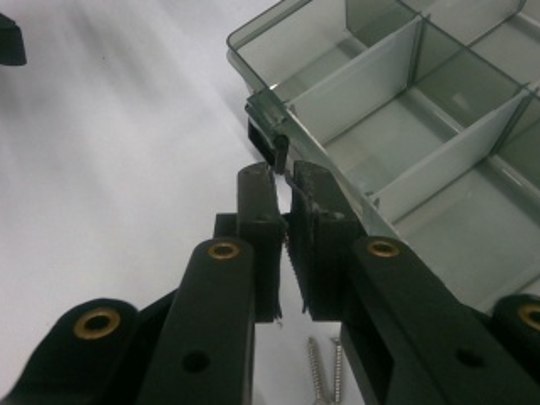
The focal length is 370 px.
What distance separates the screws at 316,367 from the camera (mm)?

138 mm.

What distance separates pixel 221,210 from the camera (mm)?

173 mm.

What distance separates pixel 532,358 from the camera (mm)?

54 mm.

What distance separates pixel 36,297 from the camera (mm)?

179 mm.

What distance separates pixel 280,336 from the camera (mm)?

145 mm.

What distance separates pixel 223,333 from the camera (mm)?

53 mm.

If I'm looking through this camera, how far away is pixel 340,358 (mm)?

136 mm.

